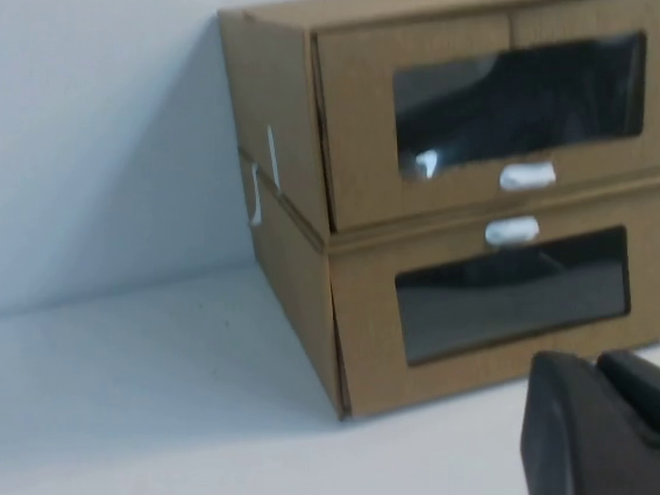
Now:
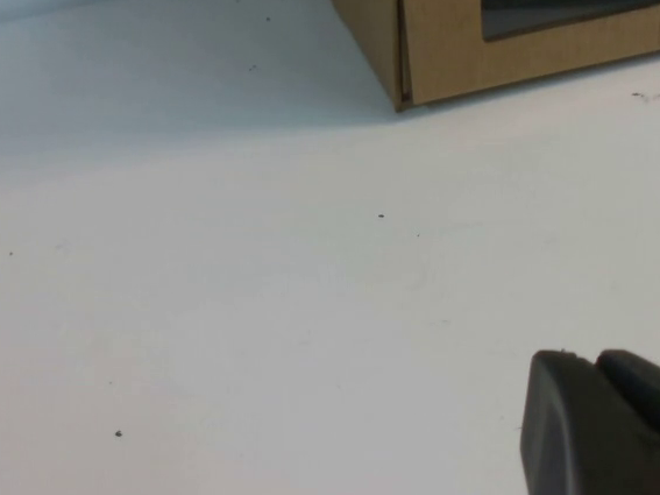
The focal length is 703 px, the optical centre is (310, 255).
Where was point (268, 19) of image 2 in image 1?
[228, 322]
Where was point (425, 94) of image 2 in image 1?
[362, 408]
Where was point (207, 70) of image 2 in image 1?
[174, 375]
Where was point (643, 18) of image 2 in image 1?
[536, 344]
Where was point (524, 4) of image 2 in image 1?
[438, 337]
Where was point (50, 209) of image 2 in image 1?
out of view
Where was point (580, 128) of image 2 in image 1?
[493, 443]
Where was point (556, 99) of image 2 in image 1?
[473, 412]
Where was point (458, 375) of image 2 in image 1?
out of view
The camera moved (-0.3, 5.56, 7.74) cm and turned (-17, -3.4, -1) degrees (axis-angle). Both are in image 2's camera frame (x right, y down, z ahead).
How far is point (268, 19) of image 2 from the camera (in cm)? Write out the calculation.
Match in image 1: (228, 322)
Lens distortion: small
With the camera's turn undone = (228, 322) rotated by (17, 3.4, 1) degrees = (270, 110)
Shift in y = 110 − 19 = 91 px
Pixels from centre = 110 − 255 = -145 px
Depth = (focal length × move down − pixels from centre × move ahead) ÷ shift = (703 × 5.56 − (-145) × 7.74) ÷ 91 = (3908.68 − (-1122.3)) ÷ 91 = 5030.98 ÷ 91 = 55.3 cm
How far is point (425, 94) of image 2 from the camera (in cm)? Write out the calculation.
Match in image 1: (362, 408)
Lens distortion: small
With the camera's turn undone = (362, 408) rotated by (17, 3.4, 1) degrees = (402, 198)
Shift in y = 198 − 94 = 104 px
Pixels from centre = 198 − 255 = -57 px
Depth = (focal length × move down − pixels from centre × move ahead) ÷ shift = (703 × 5.56 − (-57) × 7.74) ÷ 104 = (3908.68 − (-441.18)) ÷ 104 = 4349.86 ÷ 104 = 41.8 cm
